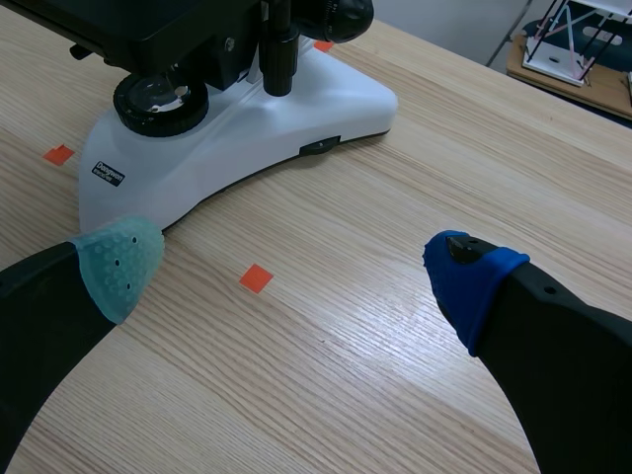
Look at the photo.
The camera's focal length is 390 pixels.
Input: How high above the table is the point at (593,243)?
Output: Its height is 0.0 inches.
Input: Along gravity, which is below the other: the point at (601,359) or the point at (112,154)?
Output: It's the point at (112,154).
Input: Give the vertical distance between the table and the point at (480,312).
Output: It's 7.7 inches up.
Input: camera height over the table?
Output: The camera is at 11.2 inches.
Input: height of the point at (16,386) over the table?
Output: It's 7.7 inches up.
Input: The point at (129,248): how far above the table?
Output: Its height is 7.3 inches.
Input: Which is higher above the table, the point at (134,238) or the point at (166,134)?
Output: The point at (134,238) is higher.
